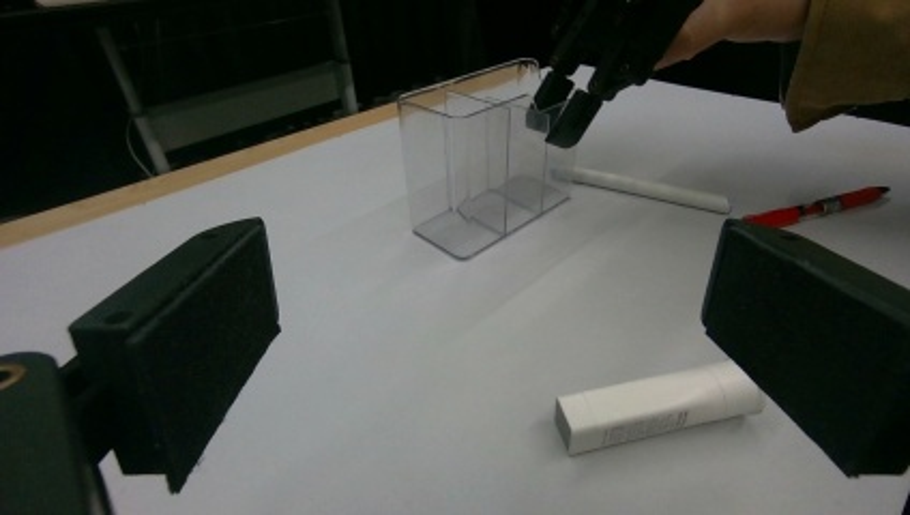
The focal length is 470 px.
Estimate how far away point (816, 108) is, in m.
0.345
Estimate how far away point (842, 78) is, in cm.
32.2
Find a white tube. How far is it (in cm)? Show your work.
Pixel: (642, 408)
Edge pixels: (652, 378), (664, 433)
Size in pixels = sqrt((664 - 652)^2 + (433 - 378)^2) = 56 px
Real size: about 2.3 cm
Depth = focal length * real size / size in pixels = 470 * 2.3 / 56 = 19.3 cm
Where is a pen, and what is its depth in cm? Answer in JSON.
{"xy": [788, 217], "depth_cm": 33.6}
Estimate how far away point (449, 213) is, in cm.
32.2
